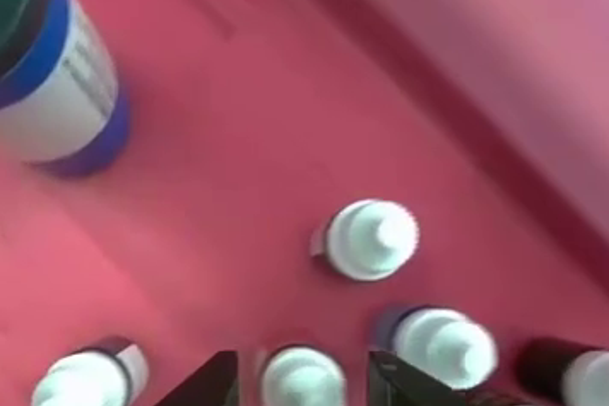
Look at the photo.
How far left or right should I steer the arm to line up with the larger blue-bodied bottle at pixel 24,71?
46 mm to the left
